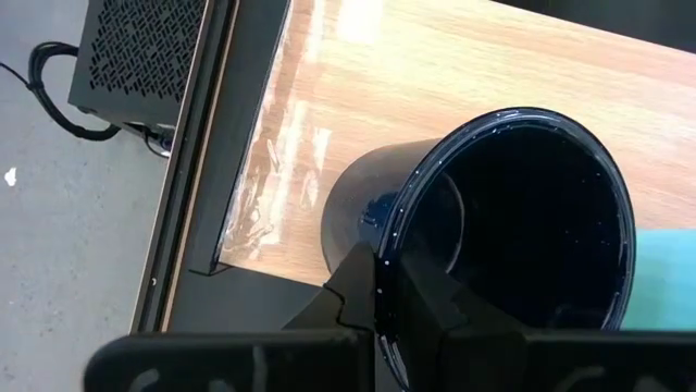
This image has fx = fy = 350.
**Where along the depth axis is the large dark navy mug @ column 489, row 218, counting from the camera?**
158 millimetres.

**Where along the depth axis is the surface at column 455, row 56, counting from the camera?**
206 millimetres.

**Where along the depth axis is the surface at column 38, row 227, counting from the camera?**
1073 millimetres.

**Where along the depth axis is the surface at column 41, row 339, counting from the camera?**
1053 millimetres.

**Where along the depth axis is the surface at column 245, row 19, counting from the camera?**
353 millimetres.

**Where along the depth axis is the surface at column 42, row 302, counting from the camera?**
1058 millimetres.

